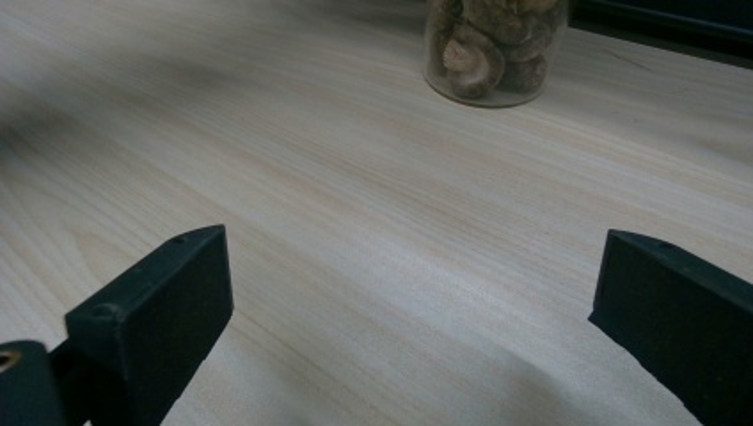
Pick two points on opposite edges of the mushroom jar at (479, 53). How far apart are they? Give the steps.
True size ~ 5.8 cm
Opposite edges: (425, 53), (553, 53)
Apparent size = 553 - 425 = 128 px
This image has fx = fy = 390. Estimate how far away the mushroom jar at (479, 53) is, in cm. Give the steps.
Depth = focal length * true size / apparent size = 390 * 5.8 / 128 = 17.7 cm
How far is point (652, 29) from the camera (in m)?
0.224
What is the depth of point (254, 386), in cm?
10.8
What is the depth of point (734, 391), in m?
0.062
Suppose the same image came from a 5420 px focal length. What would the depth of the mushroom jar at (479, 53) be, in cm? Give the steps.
Depth = focal length * true size / apparent size = 5420 * 5.8 / 128 = 245.6 cm
